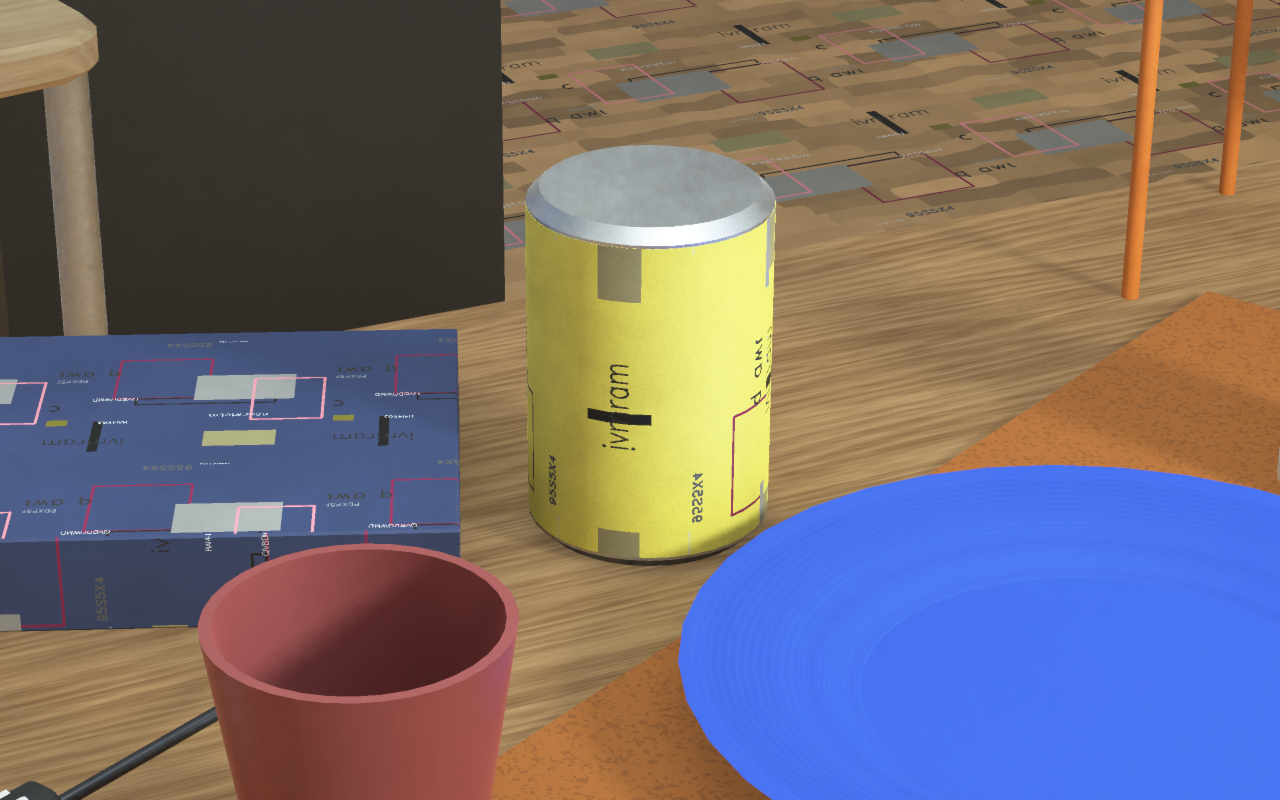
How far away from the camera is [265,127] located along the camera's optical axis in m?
2.357

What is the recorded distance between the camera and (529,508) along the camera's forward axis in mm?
944

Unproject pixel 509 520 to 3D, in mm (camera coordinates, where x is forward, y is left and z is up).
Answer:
(937, 40, -37)

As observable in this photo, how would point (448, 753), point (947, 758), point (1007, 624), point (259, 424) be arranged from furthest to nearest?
point (259, 424)
point (1007, 624)
point (947, 758)
point (448, 753)

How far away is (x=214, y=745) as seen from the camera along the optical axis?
0.819 m

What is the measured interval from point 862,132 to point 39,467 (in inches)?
85.10

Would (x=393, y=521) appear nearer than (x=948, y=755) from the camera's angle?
No

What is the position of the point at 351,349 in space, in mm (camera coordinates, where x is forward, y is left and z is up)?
(977, 93, 16)

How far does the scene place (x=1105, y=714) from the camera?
0.824 m

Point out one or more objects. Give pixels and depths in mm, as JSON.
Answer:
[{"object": "can", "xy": [649, 352], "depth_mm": 876}]

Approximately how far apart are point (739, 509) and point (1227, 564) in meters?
0.145

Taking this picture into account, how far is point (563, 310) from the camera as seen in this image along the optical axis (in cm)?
88.1

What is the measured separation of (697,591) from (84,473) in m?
0.185

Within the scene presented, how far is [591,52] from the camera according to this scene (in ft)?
10.557

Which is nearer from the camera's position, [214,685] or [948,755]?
[214,685]

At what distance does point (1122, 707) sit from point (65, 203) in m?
1.191

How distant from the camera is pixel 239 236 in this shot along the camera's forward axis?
2385mm

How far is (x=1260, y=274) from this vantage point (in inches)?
43.86
